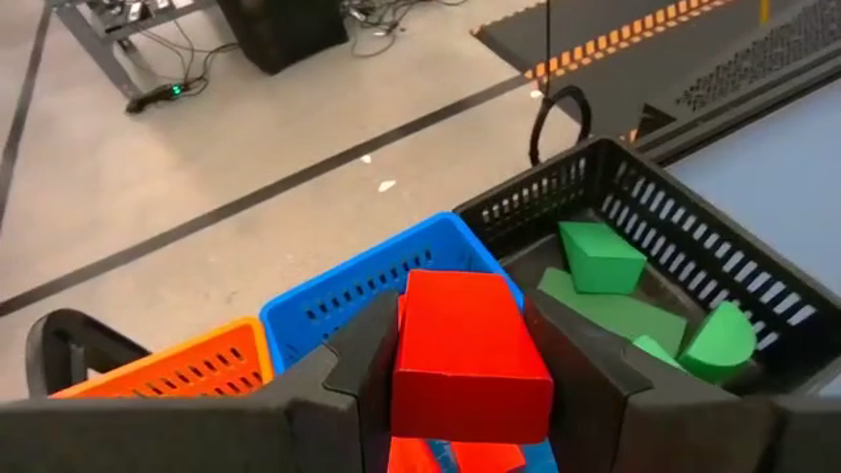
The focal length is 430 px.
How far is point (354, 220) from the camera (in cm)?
141.1
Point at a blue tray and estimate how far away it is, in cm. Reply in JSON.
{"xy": [375, 279], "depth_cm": 22.6}
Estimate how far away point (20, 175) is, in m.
1.899
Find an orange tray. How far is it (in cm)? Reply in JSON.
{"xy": [197, 371], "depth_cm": 20.9}
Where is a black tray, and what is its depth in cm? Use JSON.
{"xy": [659, 216], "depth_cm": 24.0}
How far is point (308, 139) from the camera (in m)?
1.705
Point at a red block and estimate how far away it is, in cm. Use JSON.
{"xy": [468, 344], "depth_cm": 9.0}
